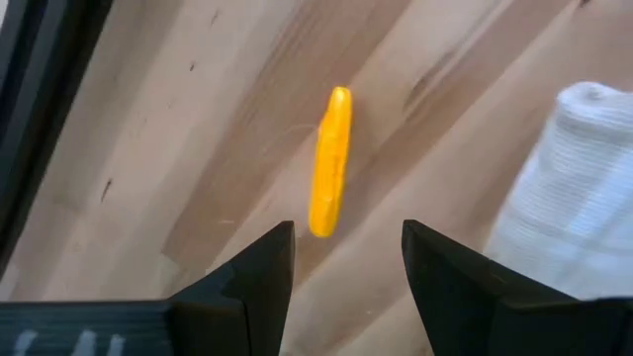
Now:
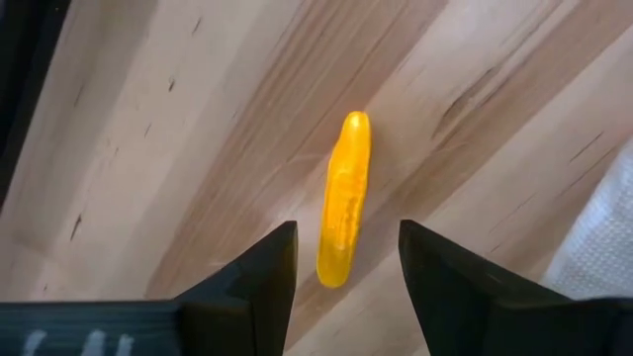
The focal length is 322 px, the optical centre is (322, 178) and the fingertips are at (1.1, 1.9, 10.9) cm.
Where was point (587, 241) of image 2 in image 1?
[522, 190]
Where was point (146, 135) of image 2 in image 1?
[170, 108]
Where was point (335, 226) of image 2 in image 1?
[324, 181]
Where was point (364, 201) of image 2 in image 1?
[348, 159]
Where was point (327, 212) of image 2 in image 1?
[318, 170]
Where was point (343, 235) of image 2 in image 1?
[331, 188]
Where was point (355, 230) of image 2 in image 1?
[341, 184]
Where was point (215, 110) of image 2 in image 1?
[226, 87]
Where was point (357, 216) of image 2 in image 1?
[343, 172]
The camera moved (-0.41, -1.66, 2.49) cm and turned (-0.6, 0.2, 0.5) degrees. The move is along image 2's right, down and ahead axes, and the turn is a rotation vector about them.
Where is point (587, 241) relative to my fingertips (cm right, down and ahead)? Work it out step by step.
Same point in image 1: (522, 190)
Lens distortion: small
With the camera's turn undone = (522, 190) rotated by (0.6, -0.2, -0.5) degrees = (520, 185)
Shift in x = 520 - 587 = -67 px
Pixels from centre = 520 - 322 = 198 px
Depth = (focal length · move right - pixels from centre · move ahead) / shift = (322 · (-0.41) - 198 · 2.49) / (-67) = (-132.02 - 493.02) / (-67) = -625.04 / (-67) = 9.3 cm
Right of the camera = (x - centre x) · depth / focal length = (587 - 322) · 9.3 / 322 = 7.7 cm
Down from the camera = (y - centre y) · depth / focal length = (241 - 178) · 9.3 / 322 = 1.8 cm
From the fingertips = (right, down, depth) - fingertips = (7.7, 1.8, 9.3) - (1.1, 1.9, 10.9) = (6.6, -0.1, -1.6) cm
Between the fingers? no
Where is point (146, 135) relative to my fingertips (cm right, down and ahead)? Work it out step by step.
Same point in image 1: (170, 108)
Lens distortion: small
With the camera's turn undone = (170, 108) rotated by (0.6, -0.2, -0.5) degrees = (168, 106)
Shift in y = 106 - 135 = -29 px
Pixels from centre = 106 - 178 = -72 px
Depth = (focal length · move down - pixels from centre · move ahead) / shift = (322 · (-1.66) - (-72) · 2.49) / (-29) = (-534.52 - (-179.28)) / (-29) = -355.24 / (-29) = 12.2 cm
Right of the camera = (x - centre x) · depth / focal length = (146 - 322) · 12.2 / 322 = -6.7 cm
Down from the camera = (y - centre y) · depth / focal length = (135 - 178) · 12.2 / 322 = -1.6 cm
From the fingertips = (right, down, depth) - fingertips = (-6.7, -1.6, 12.2) - (1.1, 1.9, 10.9) = (-7.8, -3.5, 1.3) cm
Between the fingers? no
